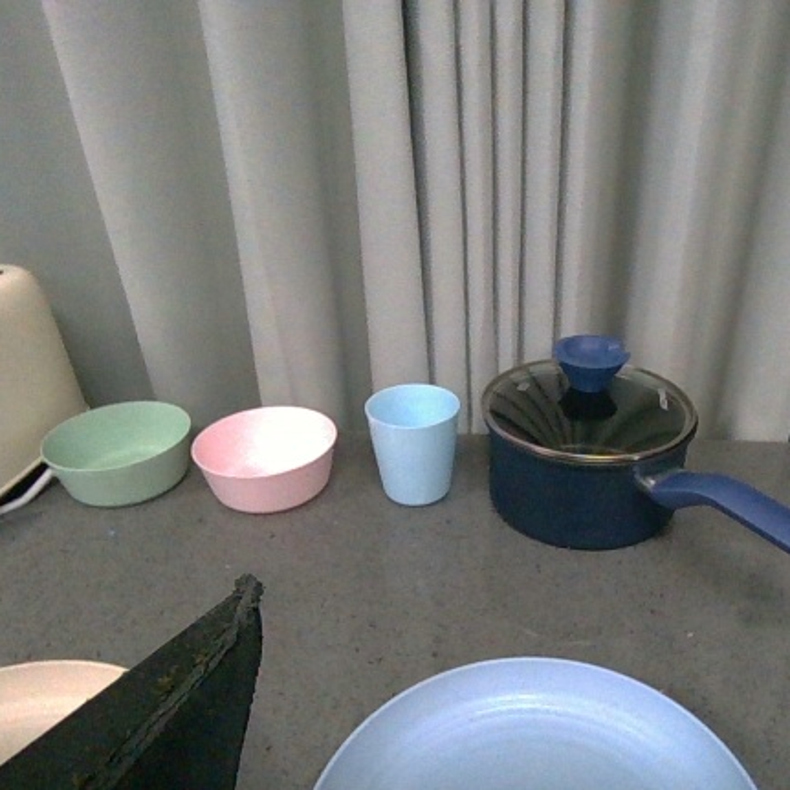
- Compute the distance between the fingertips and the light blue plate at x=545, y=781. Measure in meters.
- ~0.313 m
